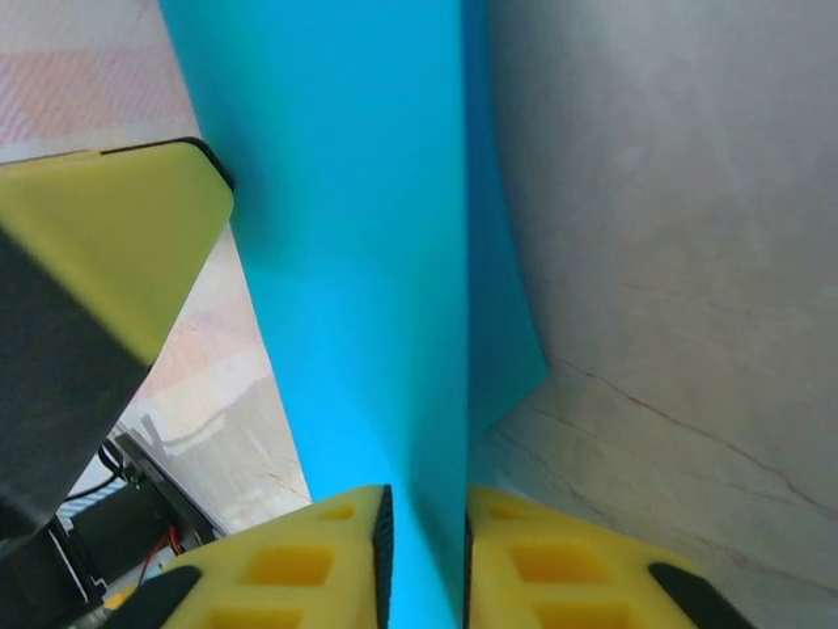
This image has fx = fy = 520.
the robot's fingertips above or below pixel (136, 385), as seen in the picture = below
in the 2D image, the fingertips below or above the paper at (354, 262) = below
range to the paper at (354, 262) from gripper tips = 0.048 meters
